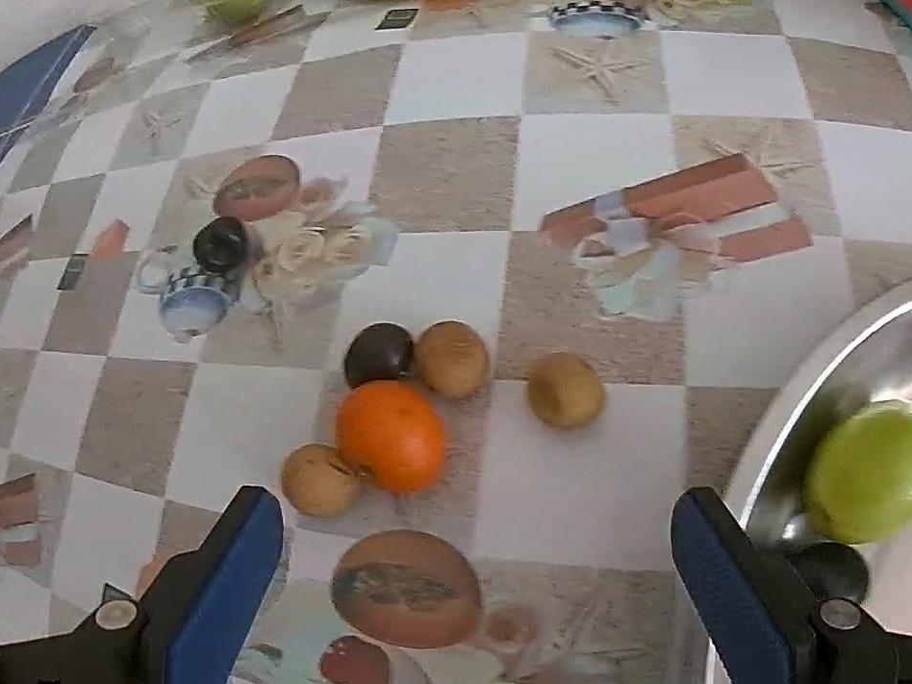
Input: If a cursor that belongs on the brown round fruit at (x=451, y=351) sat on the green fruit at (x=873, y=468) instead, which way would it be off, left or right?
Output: Right.
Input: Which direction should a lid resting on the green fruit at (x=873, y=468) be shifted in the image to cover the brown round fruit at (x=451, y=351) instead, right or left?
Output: Left.
